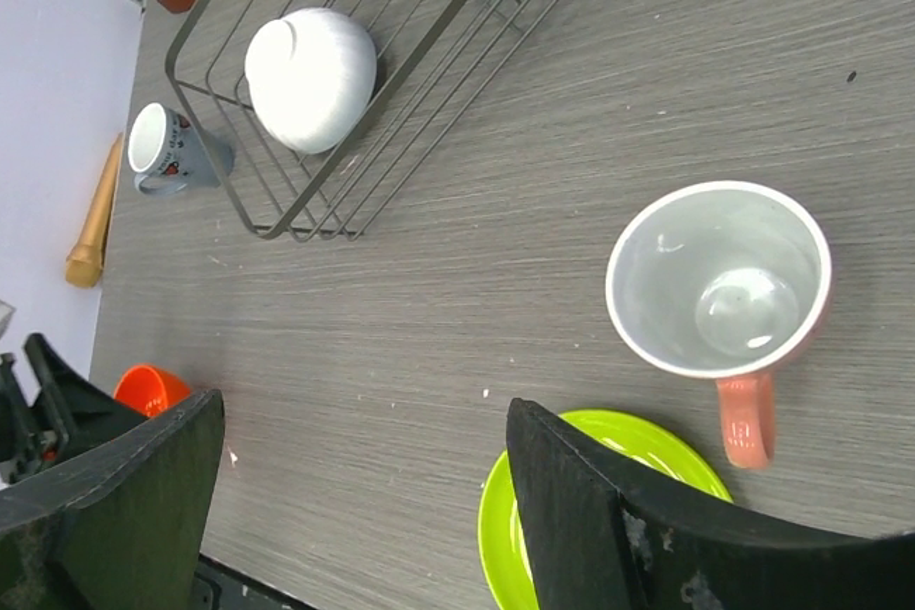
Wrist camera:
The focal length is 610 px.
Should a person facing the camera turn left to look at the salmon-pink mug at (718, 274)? yes
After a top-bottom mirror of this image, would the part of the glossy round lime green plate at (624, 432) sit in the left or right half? right
